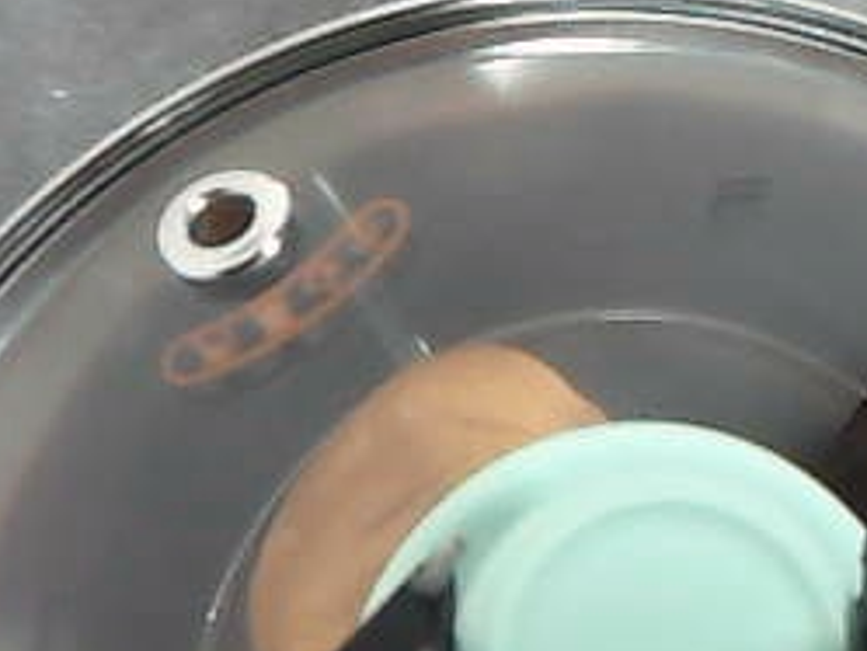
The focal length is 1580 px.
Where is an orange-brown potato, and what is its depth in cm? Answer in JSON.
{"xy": [374, 485], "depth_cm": 15.9}
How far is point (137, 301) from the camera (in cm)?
15.5
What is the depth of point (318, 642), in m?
0.154
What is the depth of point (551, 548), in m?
0.107
